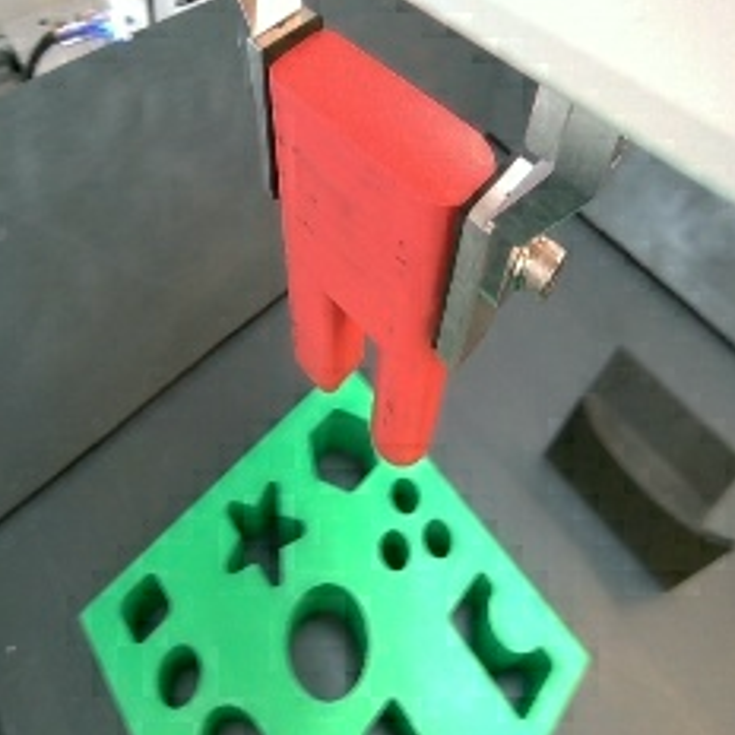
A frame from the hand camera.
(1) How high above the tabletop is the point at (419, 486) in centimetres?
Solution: It's 5.0 cm up.
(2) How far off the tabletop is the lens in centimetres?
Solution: It's 39.3 cm up.
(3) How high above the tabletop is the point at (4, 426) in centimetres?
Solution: Its height is 4.2 cm.
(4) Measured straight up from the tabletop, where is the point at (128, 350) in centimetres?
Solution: Its height is 3.4 cm.
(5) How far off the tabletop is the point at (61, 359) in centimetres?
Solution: It's 5.1 cm up.
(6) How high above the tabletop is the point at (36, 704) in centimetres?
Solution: Its height is 0.0 cm.
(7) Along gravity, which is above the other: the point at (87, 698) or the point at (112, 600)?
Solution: The point at (112, 600) is higher.
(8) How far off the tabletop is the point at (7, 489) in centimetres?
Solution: Its height is 1.6 cm.
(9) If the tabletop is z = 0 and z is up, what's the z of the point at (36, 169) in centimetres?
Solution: It's 13.2 cm up.
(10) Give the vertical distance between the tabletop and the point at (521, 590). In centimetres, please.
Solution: It's 5.0 cm up.
